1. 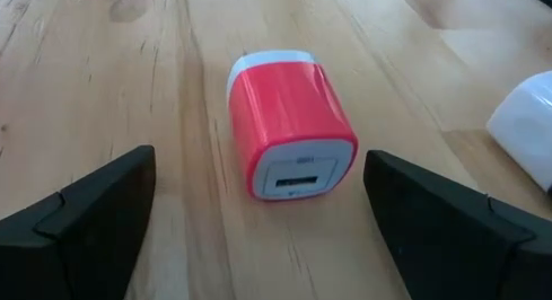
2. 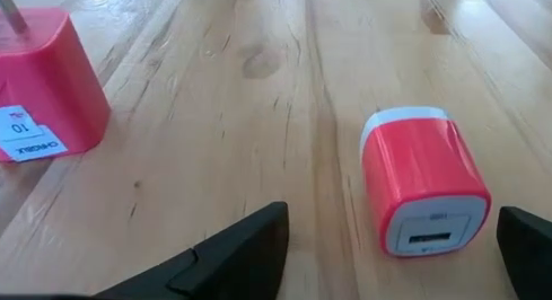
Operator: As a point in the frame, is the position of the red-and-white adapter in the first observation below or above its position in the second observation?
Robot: Above.
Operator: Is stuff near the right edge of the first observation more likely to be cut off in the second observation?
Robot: Yes.
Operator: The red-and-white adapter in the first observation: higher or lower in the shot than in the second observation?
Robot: Higher.
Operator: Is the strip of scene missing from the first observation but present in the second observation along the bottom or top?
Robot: Top.
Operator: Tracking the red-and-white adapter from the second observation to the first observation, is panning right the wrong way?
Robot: Yes.
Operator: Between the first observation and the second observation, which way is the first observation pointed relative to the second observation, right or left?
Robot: Right.
